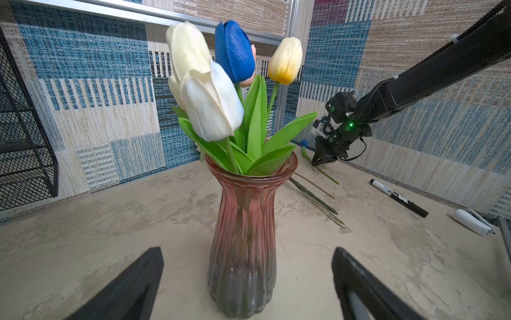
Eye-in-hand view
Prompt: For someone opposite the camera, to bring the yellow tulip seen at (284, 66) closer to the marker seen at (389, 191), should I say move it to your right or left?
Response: left

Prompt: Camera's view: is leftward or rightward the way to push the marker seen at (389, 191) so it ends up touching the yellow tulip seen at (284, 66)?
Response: leftward

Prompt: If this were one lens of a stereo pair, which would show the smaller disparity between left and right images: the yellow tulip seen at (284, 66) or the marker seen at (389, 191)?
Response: the marker

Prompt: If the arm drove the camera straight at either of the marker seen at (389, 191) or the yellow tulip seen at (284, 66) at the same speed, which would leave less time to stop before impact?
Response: the yellow tulip

